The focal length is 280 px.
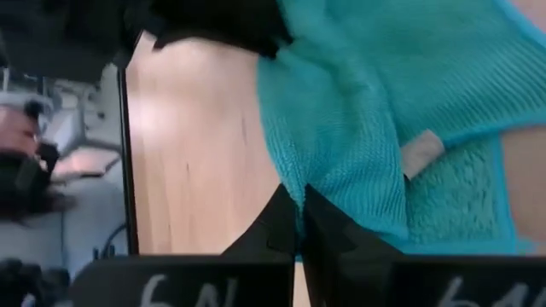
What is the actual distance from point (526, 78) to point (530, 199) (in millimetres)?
47

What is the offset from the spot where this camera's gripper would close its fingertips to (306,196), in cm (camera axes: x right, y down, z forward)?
(0.0, -0.5, -1.9)

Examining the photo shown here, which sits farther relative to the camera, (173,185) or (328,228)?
(173,185)

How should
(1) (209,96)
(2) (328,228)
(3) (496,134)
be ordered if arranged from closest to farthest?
(2) (328,228) → (3) (496,134) → (1) (209,96)

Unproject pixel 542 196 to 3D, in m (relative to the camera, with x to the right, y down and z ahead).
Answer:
(0.102, 0.016, 0.103)

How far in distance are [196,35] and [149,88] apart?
211mm

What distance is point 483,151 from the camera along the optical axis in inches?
4.58

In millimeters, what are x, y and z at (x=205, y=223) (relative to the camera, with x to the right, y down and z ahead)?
(-65, 65, 260)

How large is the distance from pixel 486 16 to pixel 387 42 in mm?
43

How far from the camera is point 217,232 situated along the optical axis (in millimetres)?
247

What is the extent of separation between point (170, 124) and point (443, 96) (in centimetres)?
27.4

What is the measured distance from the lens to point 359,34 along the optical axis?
15.8 cm

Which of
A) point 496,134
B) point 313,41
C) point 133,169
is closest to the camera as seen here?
point 496,134

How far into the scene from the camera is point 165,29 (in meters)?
0.173

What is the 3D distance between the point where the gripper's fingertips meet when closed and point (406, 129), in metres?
0.068

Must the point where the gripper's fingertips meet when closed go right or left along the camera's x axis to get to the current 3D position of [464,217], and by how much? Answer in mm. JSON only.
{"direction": "right", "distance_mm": 72}

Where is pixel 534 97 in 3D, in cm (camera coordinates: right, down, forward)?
(10.1, -2.2, 10.6)

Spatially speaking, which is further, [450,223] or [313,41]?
[313,41]

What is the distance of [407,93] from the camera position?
0.448 ft

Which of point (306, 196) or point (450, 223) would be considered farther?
point (450, 223)

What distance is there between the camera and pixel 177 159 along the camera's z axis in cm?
30.2

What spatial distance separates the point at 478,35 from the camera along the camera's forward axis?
0.120 meters

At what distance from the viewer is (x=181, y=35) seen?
17.8cm

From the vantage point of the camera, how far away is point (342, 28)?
6.43 inches

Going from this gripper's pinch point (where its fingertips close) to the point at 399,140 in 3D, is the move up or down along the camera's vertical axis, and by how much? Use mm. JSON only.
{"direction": "up", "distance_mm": 26}

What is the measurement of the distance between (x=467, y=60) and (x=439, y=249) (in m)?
0.085
